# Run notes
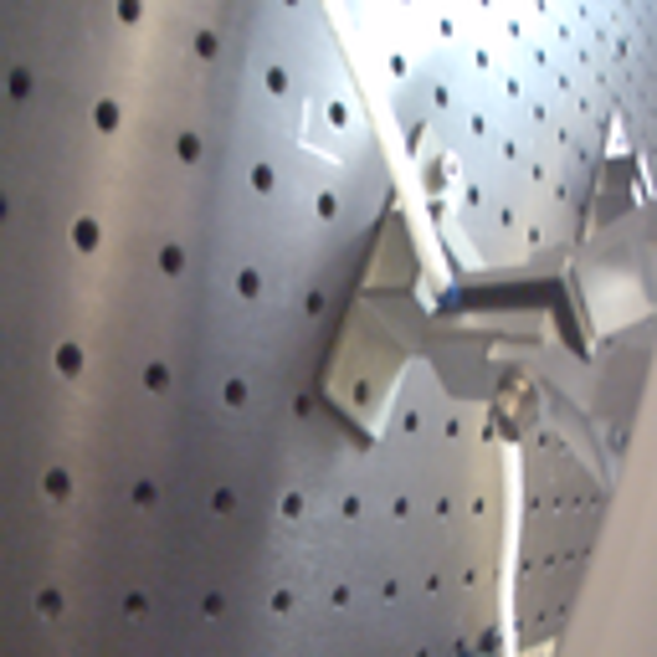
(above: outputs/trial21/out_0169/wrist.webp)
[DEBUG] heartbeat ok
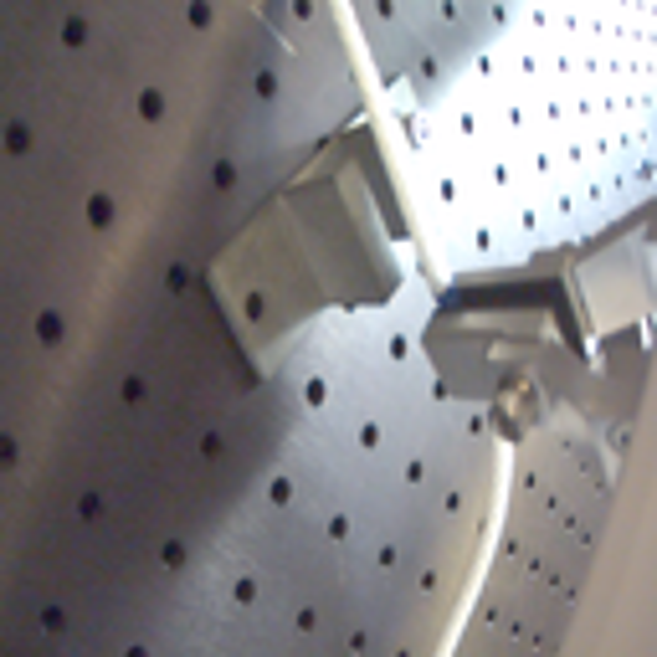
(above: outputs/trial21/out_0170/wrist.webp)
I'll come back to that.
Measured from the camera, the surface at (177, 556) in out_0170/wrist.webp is 13.9 centimeters away.
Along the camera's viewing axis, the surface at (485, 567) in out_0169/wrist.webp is 23.2 centimeters out.
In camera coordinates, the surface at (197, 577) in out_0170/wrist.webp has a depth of 13.9 centimeters.
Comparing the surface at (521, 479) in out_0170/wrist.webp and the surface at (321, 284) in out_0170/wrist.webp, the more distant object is the surface at (521, 479) in out_0170/wrist.webp.
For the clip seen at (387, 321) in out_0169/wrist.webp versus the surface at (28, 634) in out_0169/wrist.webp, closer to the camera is the surface at (28, 634) in out_0169/wrist.webp.
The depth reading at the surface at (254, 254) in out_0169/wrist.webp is 15.8 centimeters.
